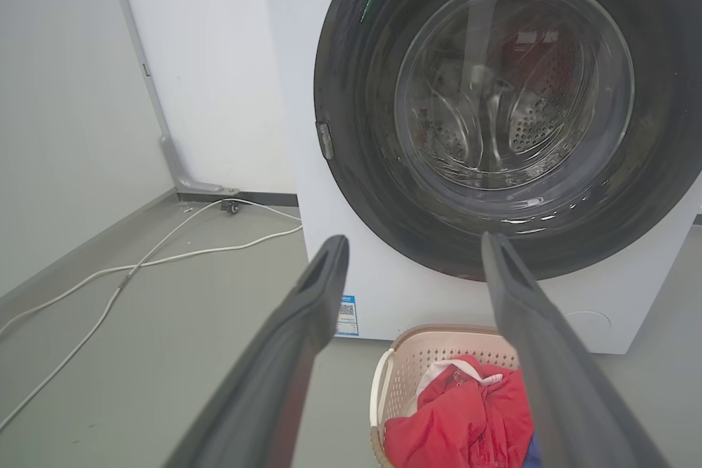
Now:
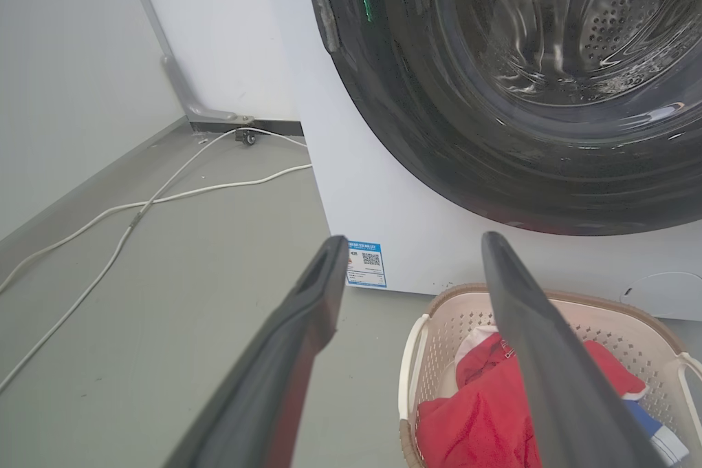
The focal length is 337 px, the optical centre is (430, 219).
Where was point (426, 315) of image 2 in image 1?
[392, 349]
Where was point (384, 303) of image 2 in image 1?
[356, 351]
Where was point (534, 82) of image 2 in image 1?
[474, 174]
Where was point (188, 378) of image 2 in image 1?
[177, 423]
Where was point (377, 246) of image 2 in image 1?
[352, 298]
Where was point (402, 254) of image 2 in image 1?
[373, 304]
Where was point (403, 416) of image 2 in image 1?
[373, 424]
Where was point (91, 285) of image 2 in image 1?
[80, 341]
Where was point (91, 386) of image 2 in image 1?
[82, 433]
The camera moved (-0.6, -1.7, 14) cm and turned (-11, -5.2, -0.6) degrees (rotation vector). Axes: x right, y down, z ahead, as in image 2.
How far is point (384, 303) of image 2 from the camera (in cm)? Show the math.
Match in image 1: (356, 351)
Lens distortion: small
With the camera's turn undone = (356, 351) rotated by (11, 5.2, 0.6) degrees = (390, 279)
Disparity in y = 279 - 303 = -24 px
Pixels from centre = 279 - 219 = 60 px
Depth = (focal length * move down - pixels from centre * move ahead) / disparity = (337 * (-1.7) - 60 * 14) / (-24) = (-572.9 - 840) / (-24) = -1412.9 / (-24) = 58.9 cm
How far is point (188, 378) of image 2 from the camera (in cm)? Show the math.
Match in image 1: (177, 423)
Lens distortion: too large to triangulate
Depth by eye ~ 50.5 cm
